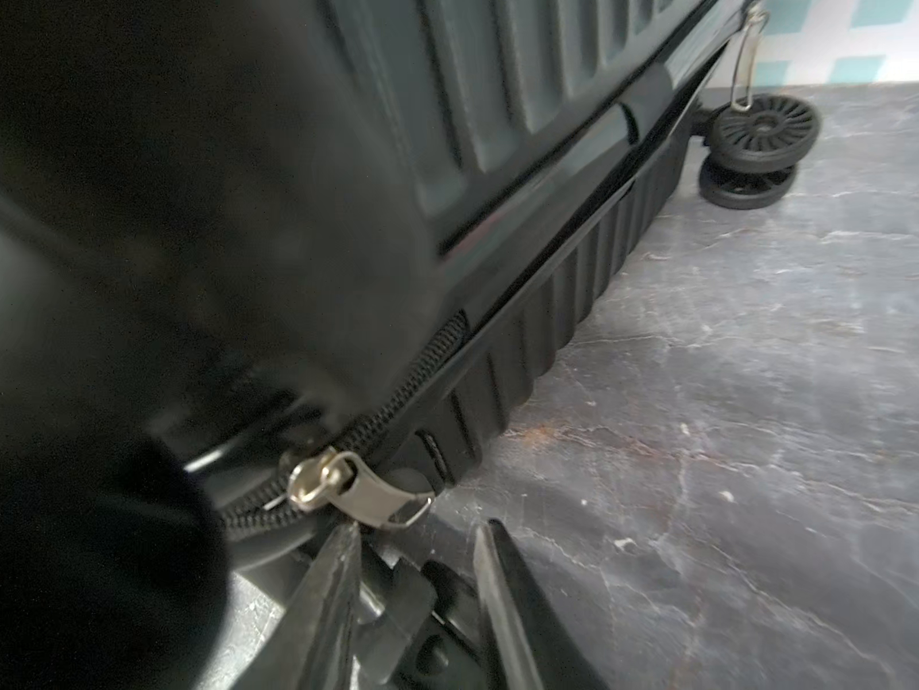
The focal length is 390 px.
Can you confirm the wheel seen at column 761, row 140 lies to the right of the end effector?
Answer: Yes
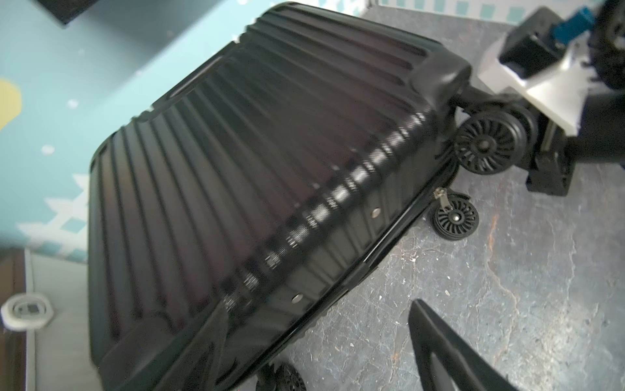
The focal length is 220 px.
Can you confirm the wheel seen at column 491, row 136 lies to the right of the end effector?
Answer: Yes
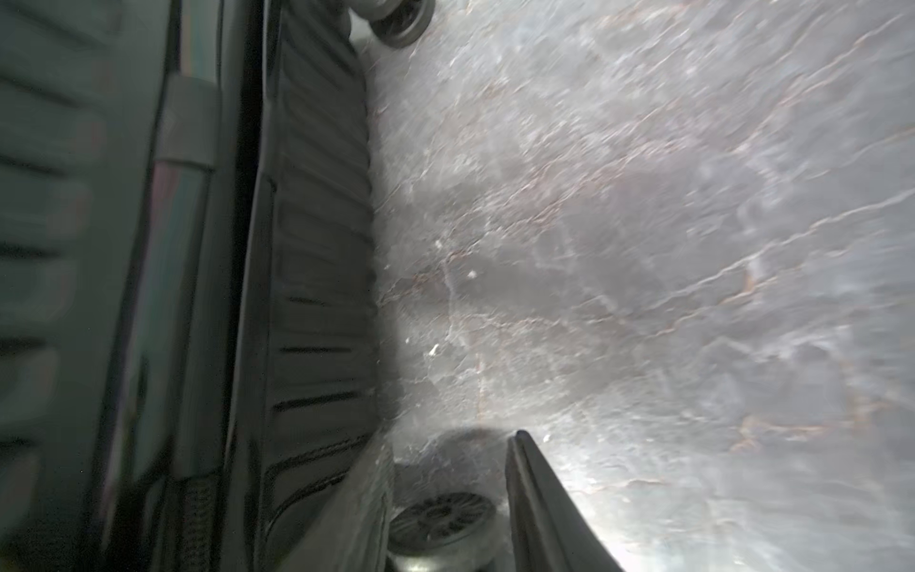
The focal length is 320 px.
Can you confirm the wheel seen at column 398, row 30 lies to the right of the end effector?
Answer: No
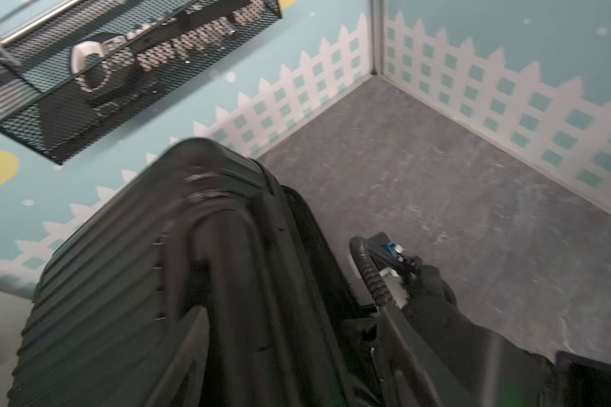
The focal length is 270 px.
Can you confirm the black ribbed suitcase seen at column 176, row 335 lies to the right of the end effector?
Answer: No
